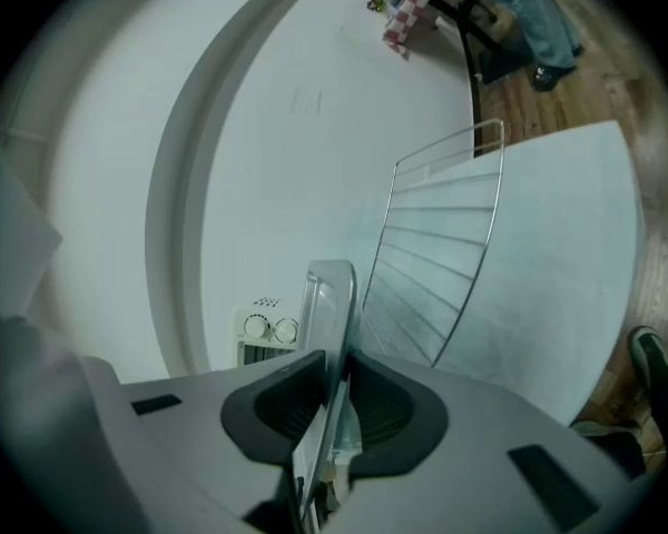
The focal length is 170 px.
The camera is separated from the surface at column 371, row 379 by 7.6 centimetres.
For the surface at column 303, row 215 versus the surface at column 347, row 363, closer to the camera is the surface at column 347, row 363.
Looking through the camera, the surface at column 300, row 247 is about 64.4 centimetres away.
